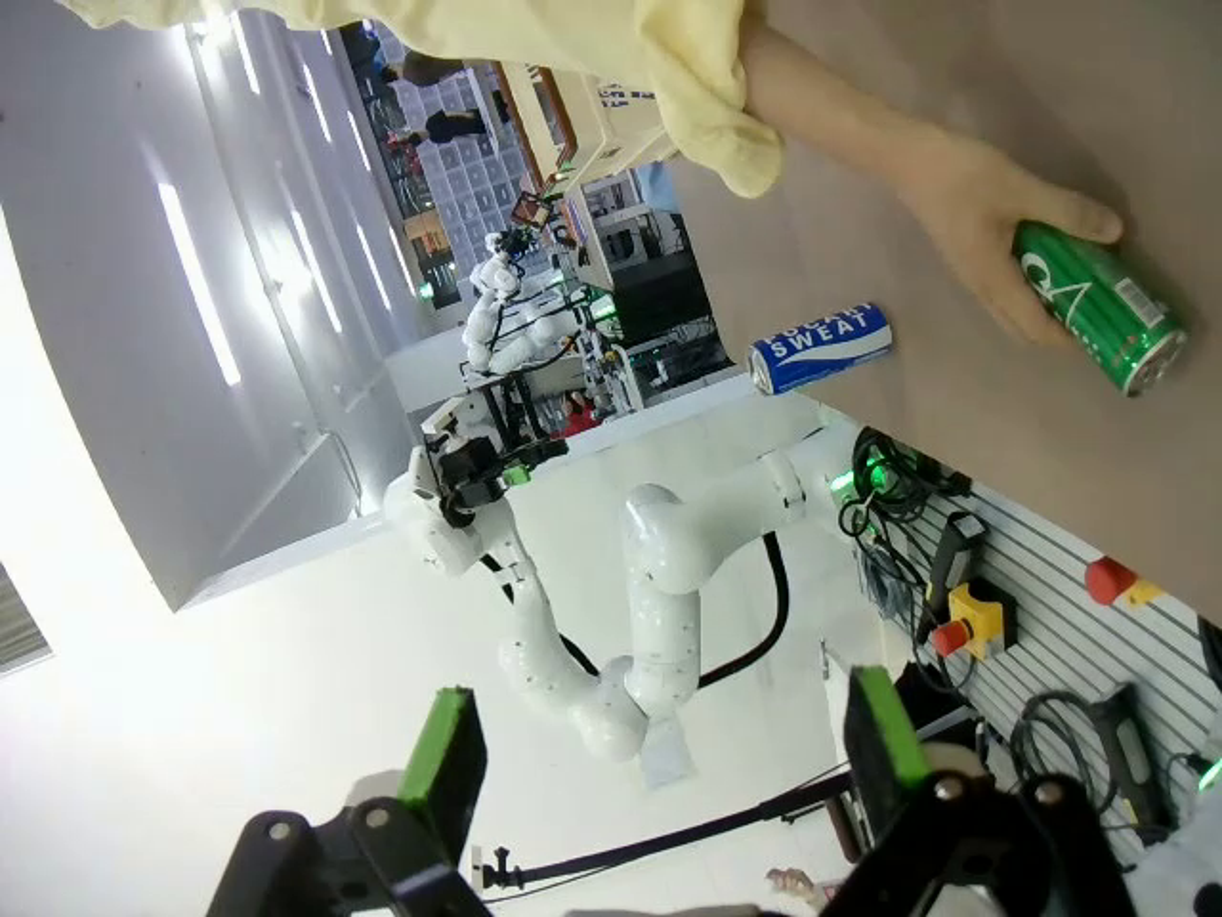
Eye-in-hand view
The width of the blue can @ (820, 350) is 2.0 inches.
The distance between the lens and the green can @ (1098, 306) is 11.3 inches.
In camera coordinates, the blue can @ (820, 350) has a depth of 23.5 inches.
